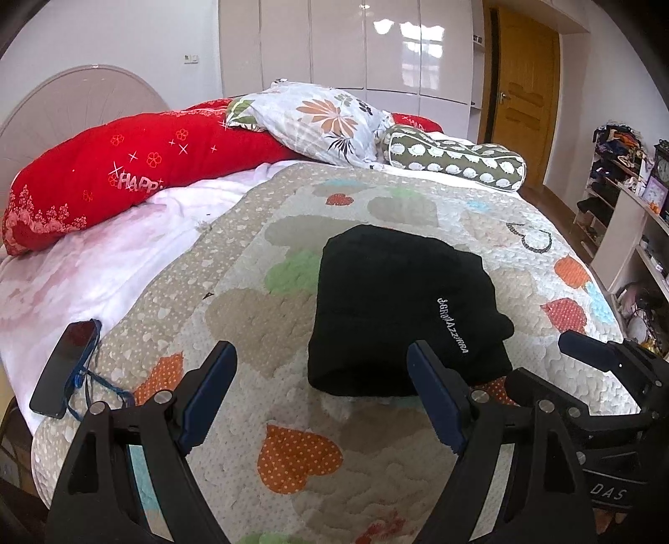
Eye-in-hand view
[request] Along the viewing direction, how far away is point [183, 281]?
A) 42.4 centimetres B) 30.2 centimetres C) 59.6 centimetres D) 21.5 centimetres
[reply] B
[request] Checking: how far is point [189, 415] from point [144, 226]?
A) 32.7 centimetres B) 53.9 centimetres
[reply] B
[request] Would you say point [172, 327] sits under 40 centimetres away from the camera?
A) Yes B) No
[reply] A
